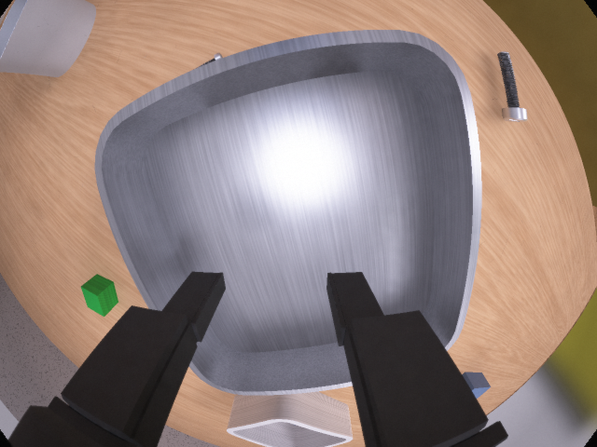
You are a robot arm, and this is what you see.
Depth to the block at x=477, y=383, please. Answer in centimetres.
about 19.1 cm
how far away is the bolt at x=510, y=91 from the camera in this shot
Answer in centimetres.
about 9.6 cm
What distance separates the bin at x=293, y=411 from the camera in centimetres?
about 16.3 cm
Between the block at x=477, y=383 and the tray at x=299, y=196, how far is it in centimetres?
about 35.8 cm
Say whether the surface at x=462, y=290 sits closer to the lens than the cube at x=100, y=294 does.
yes
